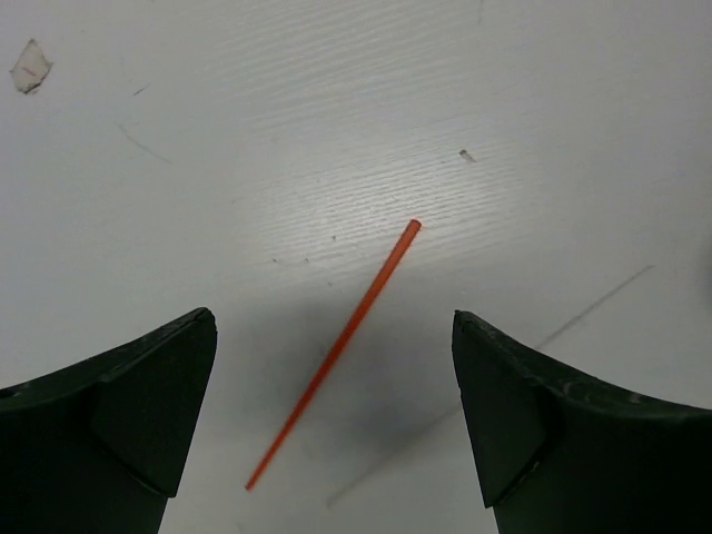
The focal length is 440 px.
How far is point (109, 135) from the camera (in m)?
0.255
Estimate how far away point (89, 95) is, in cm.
25.4
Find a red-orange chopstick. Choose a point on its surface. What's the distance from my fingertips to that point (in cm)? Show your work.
Where the fingertips would meet: pixel (331, 320), depth ≈ 14.9 cm
Red-orange chopstick: pixel (412, 230), depth ≈ 24.6 cm
Ahead = object depth − fingertip depth = 24.6 − 14.9 = 9.7 cm
Right of the fingertips ≈ 4.2 cm
Down from the fingertips ≈ -3.9 cm
Straight-line distance = √(ahead² + right² + down²) = √(9.7² + 4.2² + (-3.9)²) = 11.3 cm
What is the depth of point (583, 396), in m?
0.075
